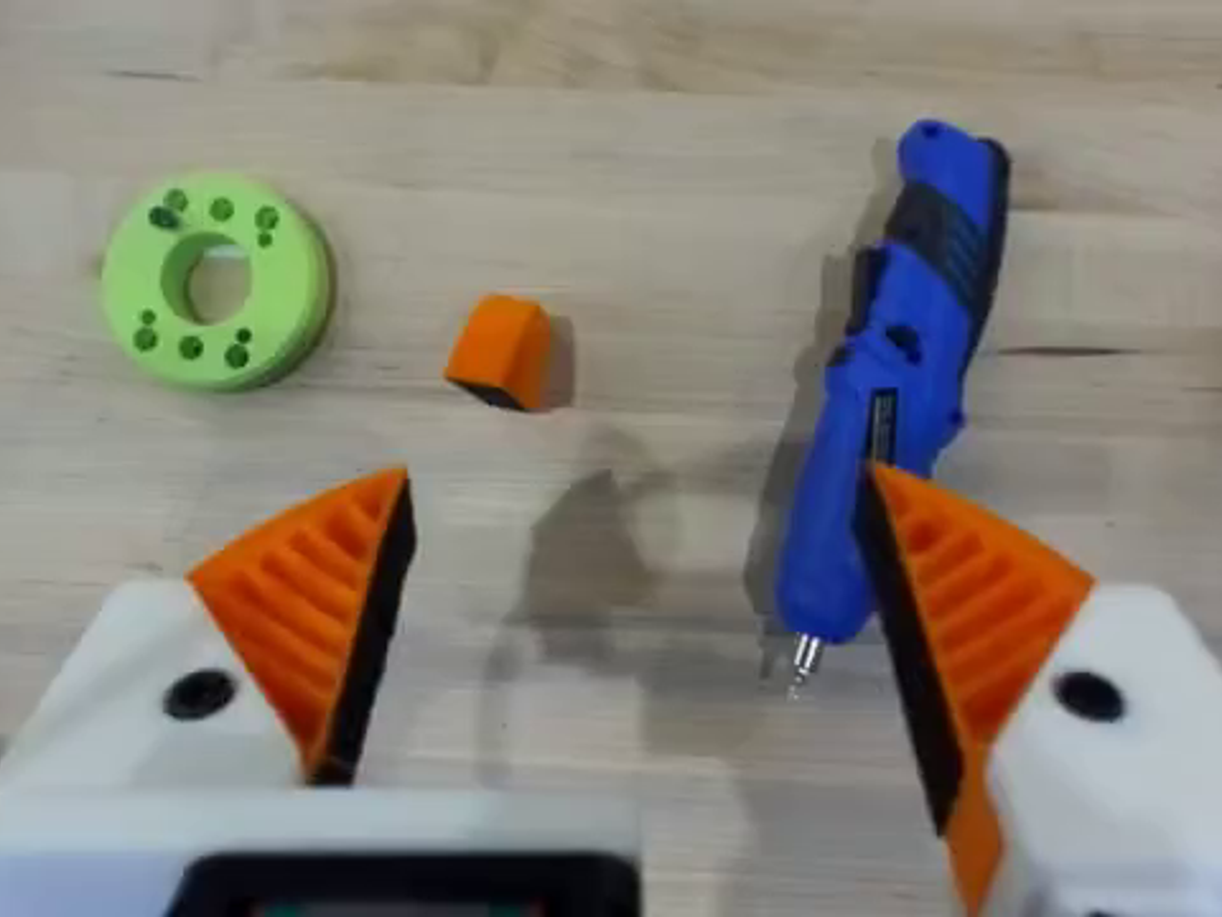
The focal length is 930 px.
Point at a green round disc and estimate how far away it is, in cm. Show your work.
Pixel: (207, 212)
Edges: (103, 281), (329, 281)
Size in pixels = 329 - 103 = 226 px
Physical size: about 9.1 cm
Distance = focal length * physical size / size in pixels = 930 * 9.1 / 226 = 37.4 cm
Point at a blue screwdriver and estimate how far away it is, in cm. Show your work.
Pixel: (925, 276)
Edges: (825, 393), (958, 427)
Size in pixels = sqrt((958 - 825)^2 + (427 - 393)^2) = 137 px
Physical size: about 5.1 cm
Distance = focal length * physical size / size in pixels = 930 * 5.1 / 137 = 34.6 cm
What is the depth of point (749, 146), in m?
0.393
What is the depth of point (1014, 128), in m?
0.389
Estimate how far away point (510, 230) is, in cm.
39.4
